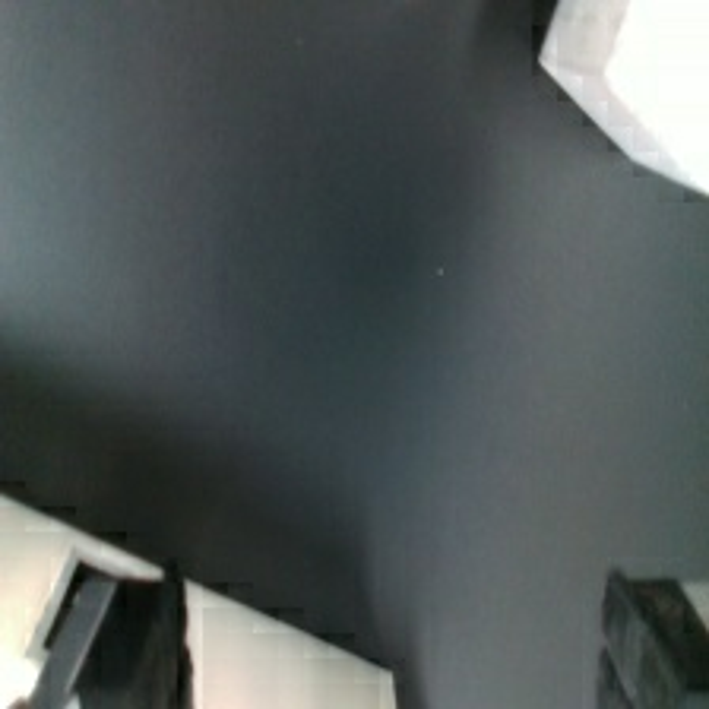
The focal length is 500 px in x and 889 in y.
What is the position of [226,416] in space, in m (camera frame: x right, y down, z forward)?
(-0.036, 0.010, 0.136)

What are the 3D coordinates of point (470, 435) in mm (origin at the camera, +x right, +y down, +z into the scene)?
(32, 14, 144)

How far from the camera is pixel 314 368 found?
0.136m

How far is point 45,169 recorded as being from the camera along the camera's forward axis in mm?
120

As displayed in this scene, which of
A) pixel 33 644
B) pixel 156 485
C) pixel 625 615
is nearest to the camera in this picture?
pixel 625 615

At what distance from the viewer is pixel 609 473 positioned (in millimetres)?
150

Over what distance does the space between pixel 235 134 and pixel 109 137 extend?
1.17 inches

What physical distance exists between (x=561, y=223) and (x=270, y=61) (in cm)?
7.9

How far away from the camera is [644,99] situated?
3.85 inches

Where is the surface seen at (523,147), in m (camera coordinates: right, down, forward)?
(0.042, -0.029, 0.129)

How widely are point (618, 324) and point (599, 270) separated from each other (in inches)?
0.45

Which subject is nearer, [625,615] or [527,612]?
[625,615]

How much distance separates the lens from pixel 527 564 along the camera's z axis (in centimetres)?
15.4

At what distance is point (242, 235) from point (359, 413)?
1.64 inches

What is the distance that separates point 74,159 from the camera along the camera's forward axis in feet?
0.395

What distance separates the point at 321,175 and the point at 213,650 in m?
0.078

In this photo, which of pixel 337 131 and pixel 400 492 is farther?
pixel 400 492

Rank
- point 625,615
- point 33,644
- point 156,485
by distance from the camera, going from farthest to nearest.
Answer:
point 156,485 > point 33,644 > point 625,615

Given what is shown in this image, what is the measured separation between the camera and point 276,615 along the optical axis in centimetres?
15.0

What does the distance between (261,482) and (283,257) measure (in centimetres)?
3.7

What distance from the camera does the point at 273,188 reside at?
0.413 feet

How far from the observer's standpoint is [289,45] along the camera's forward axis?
120 mm

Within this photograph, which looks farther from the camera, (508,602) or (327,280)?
(508,602)
